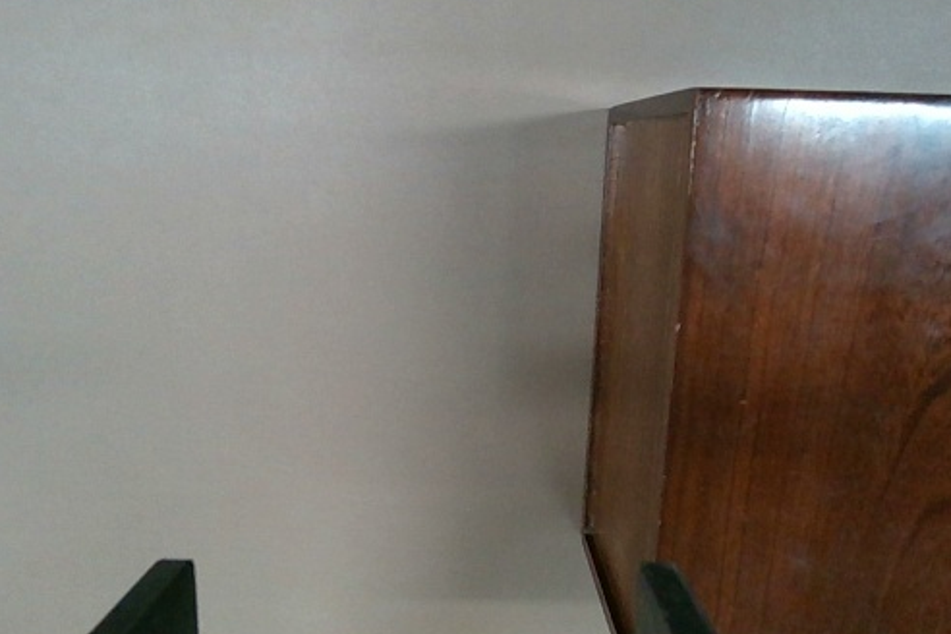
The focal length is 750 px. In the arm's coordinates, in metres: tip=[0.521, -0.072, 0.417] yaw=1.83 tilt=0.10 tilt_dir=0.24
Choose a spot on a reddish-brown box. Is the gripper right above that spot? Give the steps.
Reddish-brown box: pixel (845, 408)
Going straight down, the gripper lands at: (449, 296)
Offset right in the picture ~ 0.204 m
Offset up in the picture ~ -0.027 m
Picture right, in the arm's axes = (cos(yaw), sin(yaw)) = (cos(1.83), sin(1.83)) = (-0.256, 0.967)
Picture up, in the arm's axes = (-sin(yaw), cos(yaw)) = (-0.967, -0.256)
Move = offset right * picture right + offset up * picture up = 0.204 * (-0.256, 0.967) + (-0.027) * (-0.967, -0.256) = (-0.026, 0.204) m
New position = tip + move = (0.521, -0.072) + (-0.026, 0.204) = (0.495, 0.132) m
Distance to move = sqrt((-0.026)**2 + 0.204**2) = 0.206 m
Lined up (within 0.02 m)? 0.206 >= 0.02, so no
